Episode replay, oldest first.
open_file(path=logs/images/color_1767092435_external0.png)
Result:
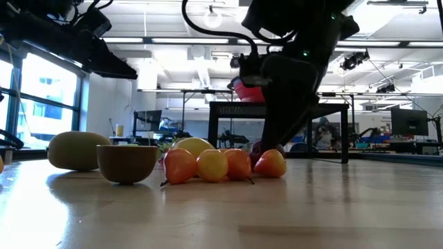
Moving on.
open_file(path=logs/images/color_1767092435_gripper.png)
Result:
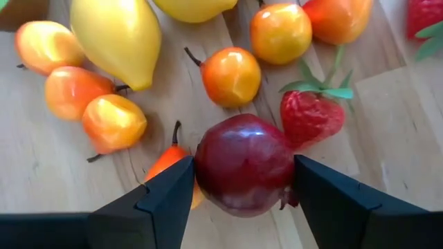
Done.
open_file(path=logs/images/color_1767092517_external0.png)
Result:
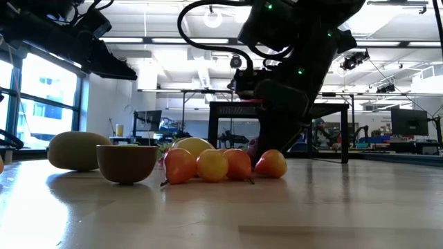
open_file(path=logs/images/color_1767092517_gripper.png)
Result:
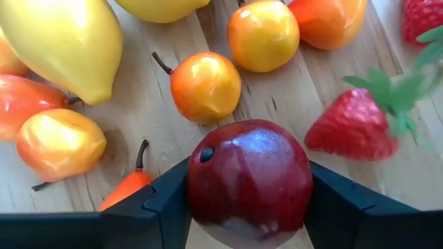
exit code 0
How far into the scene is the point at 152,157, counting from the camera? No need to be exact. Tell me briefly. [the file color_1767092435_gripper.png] Roughly 14 cm from the viewpoint.
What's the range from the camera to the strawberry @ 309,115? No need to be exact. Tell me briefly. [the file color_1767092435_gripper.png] 10 cm from the camera.
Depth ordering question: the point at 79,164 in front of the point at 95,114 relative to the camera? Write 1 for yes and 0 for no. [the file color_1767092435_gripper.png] 0
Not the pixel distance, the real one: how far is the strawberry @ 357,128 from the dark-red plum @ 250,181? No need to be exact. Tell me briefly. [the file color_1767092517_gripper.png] ~5 cm
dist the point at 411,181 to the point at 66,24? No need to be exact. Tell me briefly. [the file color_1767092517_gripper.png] 16 cm
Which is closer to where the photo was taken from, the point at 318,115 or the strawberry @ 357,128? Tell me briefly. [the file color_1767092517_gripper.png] the strawberry @ 357,128
